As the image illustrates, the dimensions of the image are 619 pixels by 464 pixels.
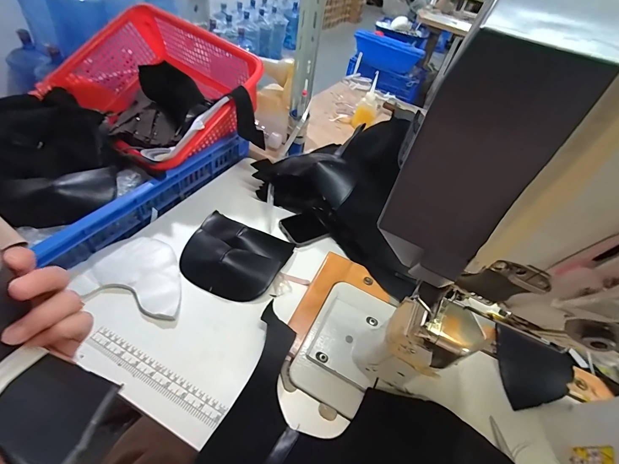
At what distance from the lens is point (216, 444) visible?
0.323 m

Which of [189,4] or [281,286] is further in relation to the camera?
[189,4]

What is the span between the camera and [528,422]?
398 millimetres

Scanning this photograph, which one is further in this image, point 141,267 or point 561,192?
point 141,267

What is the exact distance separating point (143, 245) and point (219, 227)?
0.128 metres

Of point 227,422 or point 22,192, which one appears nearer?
point 227,422

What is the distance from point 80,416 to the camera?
0.247 meters

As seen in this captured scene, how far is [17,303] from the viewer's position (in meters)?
0.206

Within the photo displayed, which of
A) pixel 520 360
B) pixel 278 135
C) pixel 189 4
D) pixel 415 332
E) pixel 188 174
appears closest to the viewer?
pixel 415 332

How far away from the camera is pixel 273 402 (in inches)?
14.58

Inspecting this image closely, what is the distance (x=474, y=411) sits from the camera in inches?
15.73

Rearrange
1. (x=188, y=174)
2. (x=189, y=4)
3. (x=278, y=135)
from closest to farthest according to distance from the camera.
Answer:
1. (x=188, y=174)
2. (x=278, y=135)
3. (x=189, y=4)

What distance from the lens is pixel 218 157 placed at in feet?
2.191

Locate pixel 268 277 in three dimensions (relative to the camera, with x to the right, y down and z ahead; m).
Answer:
(-0.067, 0.075, 0.493)

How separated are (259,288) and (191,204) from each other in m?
0.253

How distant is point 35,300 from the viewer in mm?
215

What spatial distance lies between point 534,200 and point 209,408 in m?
0.395

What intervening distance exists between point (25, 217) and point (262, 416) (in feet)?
1.470

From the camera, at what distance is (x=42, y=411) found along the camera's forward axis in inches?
8.91

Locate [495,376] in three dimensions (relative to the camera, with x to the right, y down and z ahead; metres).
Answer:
(0.266, 0.206, 0.428)

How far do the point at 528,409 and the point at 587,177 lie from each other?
43.6 centimetres

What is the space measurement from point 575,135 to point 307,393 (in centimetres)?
39.7

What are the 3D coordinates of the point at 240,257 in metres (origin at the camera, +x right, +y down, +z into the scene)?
(-0.114, 0.042, 0.491)
